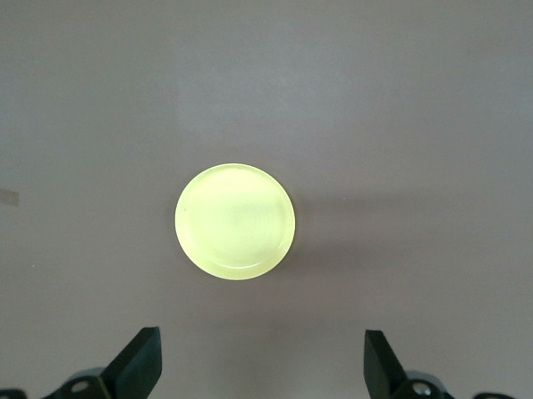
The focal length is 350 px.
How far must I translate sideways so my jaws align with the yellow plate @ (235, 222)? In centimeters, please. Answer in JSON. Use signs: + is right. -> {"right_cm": -6.9}
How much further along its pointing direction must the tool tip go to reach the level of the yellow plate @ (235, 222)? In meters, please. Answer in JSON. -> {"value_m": 0.387}
